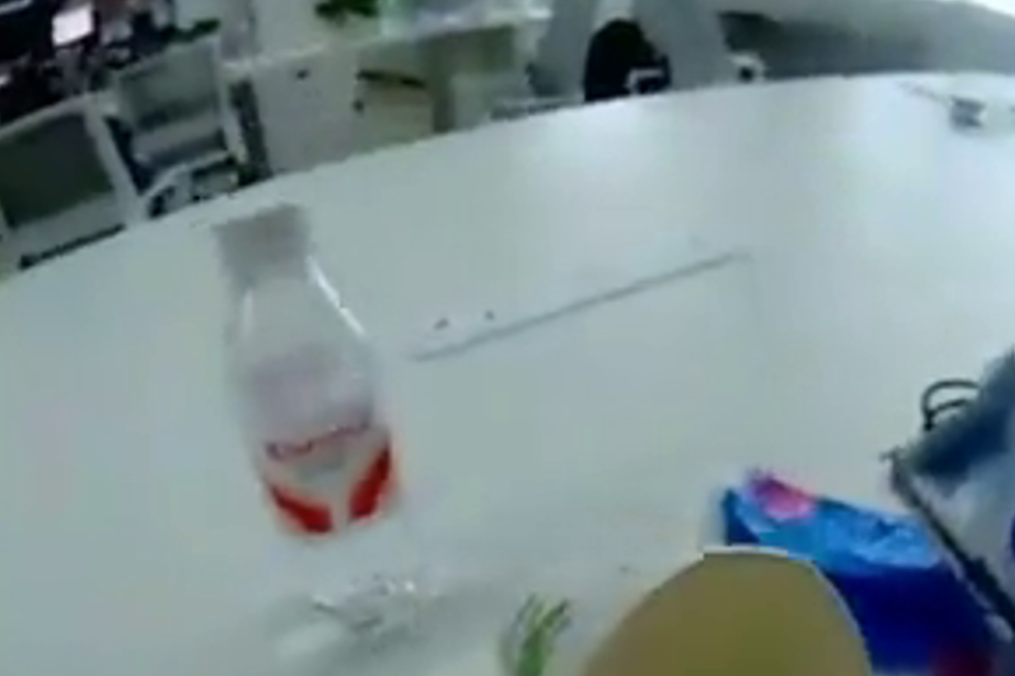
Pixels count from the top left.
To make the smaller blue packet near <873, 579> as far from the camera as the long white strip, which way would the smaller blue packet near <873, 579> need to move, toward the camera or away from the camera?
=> Away from the camera.
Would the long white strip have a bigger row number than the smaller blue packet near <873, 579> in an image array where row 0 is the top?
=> No.
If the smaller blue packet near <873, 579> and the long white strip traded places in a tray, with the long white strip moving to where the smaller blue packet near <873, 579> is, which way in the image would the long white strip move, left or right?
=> Right.
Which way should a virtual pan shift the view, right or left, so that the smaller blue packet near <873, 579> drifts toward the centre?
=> Right.
